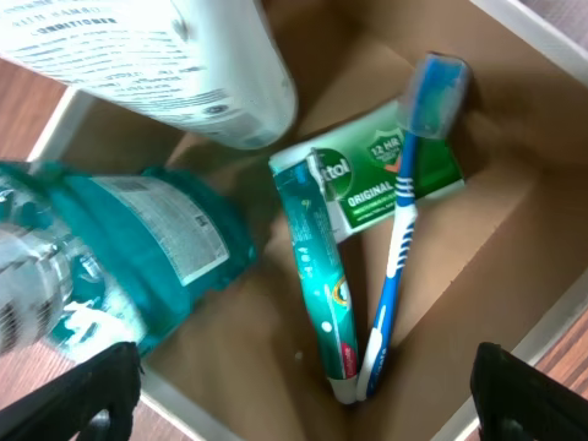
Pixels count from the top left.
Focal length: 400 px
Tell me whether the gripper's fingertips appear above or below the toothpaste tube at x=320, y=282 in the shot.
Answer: The gripper's fingertips appear below the toothpaste tube at x=320, y=282 in the shot.
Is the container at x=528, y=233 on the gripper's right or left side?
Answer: Right.
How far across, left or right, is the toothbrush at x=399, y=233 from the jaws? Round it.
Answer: 2 in to the right, roughly.
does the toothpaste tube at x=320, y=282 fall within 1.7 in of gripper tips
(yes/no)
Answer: no
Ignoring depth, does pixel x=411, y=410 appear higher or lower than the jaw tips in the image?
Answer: In the image, pixel x=411, y=410 appears lower than the jaw tips.
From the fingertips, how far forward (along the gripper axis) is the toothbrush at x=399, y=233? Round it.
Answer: 4 in.
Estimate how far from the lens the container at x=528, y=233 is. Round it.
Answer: I'd say 7 in.
